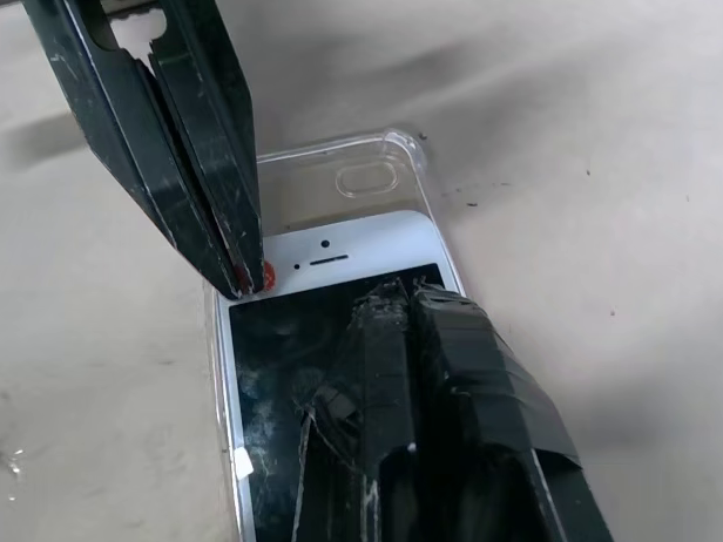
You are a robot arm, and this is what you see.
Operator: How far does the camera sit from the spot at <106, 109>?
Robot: About 3.2 in.
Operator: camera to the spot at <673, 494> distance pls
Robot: About 3.7 in.
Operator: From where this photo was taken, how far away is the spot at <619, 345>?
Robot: About 4.2 in.
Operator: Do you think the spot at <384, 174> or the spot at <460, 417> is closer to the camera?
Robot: The spot at <460, 417>.
